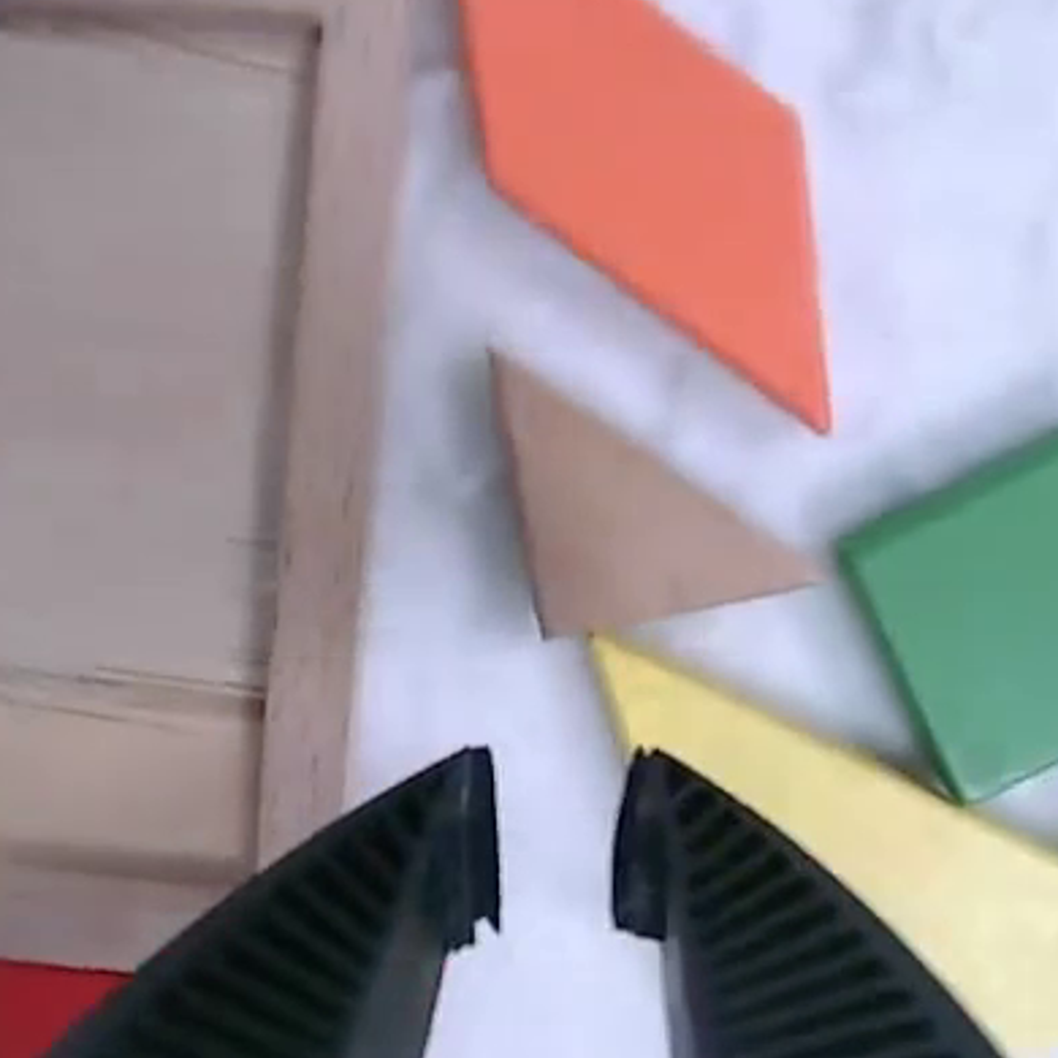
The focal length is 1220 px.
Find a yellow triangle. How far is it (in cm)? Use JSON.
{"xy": [937, 842], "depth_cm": 15.1}
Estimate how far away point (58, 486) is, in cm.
14.9
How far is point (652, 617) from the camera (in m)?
0.14
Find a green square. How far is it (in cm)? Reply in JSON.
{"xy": [1032, 600], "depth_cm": 14.2}
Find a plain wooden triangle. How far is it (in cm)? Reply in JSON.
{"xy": [611, 519], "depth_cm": 14.3}
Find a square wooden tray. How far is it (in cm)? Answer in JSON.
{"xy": [343, 370], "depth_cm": 14.7}
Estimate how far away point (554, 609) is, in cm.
14.4
